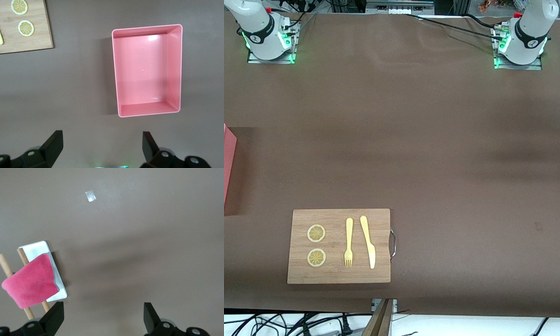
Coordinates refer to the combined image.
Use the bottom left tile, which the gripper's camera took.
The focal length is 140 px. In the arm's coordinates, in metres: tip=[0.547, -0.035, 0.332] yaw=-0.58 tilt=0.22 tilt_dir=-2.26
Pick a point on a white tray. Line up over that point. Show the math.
White tray: pixel (35, 248)
Where the gripper would land: (112, 242)
Error right in the picture ≈ -0.284 m
Error up in the picture ≈ -0.017 m
Picture right, in the arm's axes = (cos(yaw), sin(yaw)) = (cos(-0.58), sin(-0.58)) = (0.836, -0.548)
Picture up, in the arm's axes = (-sin(yaw), cos(yaw)) = (0.548, 0.836)
Move = error right * picture right + error up * picture up = -0.284 * (0.836, -0.548) + (-0.017) * (0.548, 0.836) = (-0.247, 0.141) m
New position = tip + move = (0.547, -0.035) + (-0.247, 0.141) = (0.300, 0.106) m
Distance to move = sqrt((-0.247)^2 + 0.141^2) = 0.284 m
Lined up before the move (within 0.02 m)? 0.284 >= 0.02, so no
